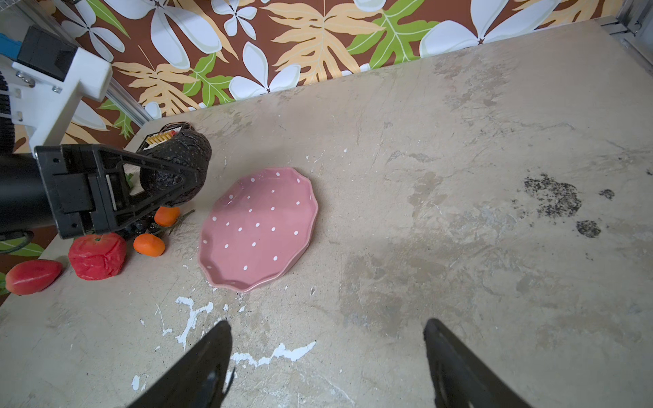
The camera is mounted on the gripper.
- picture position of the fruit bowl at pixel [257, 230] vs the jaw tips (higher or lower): Higher
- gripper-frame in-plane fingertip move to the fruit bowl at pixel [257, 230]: Left by 10 centimeters, then down by 10 centimeters
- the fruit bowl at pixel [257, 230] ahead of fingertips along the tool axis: 24 centimeters
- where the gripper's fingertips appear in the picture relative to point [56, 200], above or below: Below
